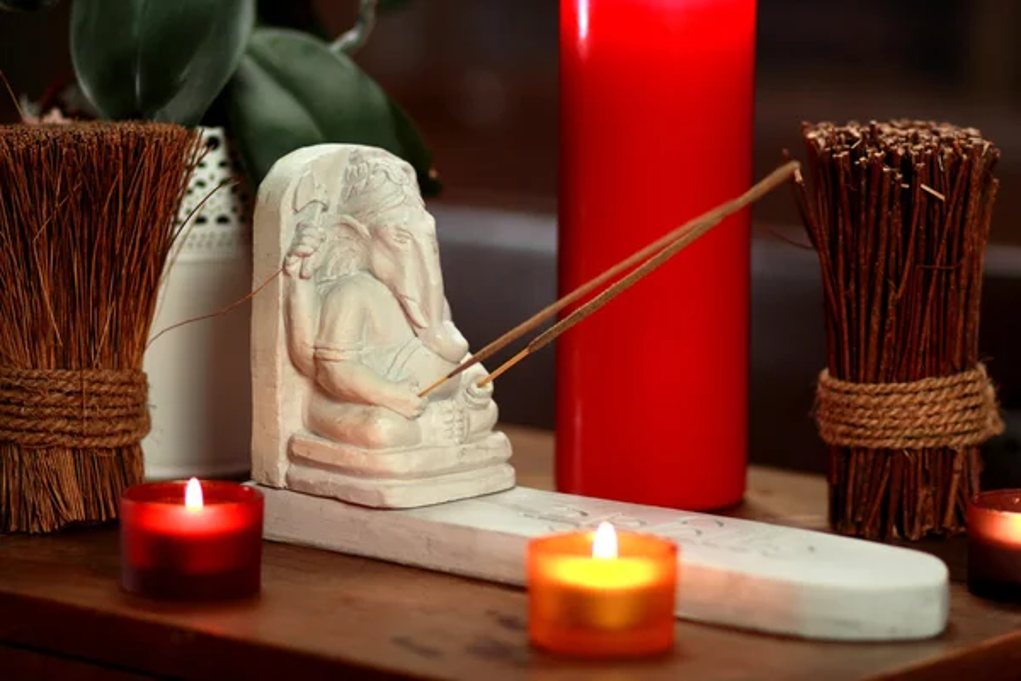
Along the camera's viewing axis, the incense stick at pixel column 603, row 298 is 80.3cm out.
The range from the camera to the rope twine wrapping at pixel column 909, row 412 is 84.1cm.
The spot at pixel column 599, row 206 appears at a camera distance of 88.4cm.
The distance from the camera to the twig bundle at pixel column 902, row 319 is 84.0cm.
